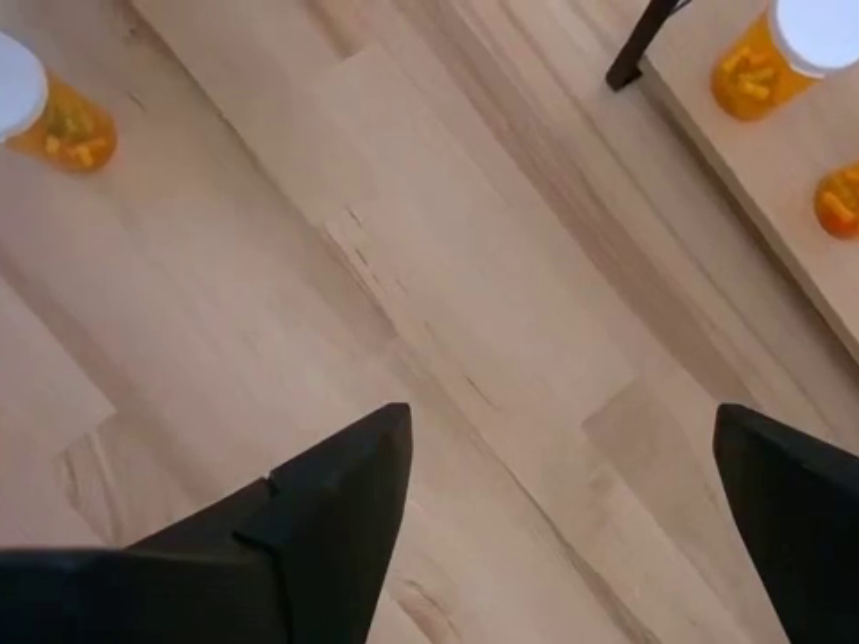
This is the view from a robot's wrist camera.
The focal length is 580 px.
Prompt: distance from fingertips to the round white cap seen at (825, 29) (mm)?
Response: 223

Prompt: The bottle seen at (17, 108), relative to the gripper: left side or right side?
Response: left

Prompt: Q: Based on the wrist camera image, which vertical direction must the end effector shift to point directly at the bottle seen at (17, 108)?
Response: up

Prompt: Along the approach direction, how far must the gripper still advance to reach the bottle seen at (17, 108) (mm)?
Response: 160

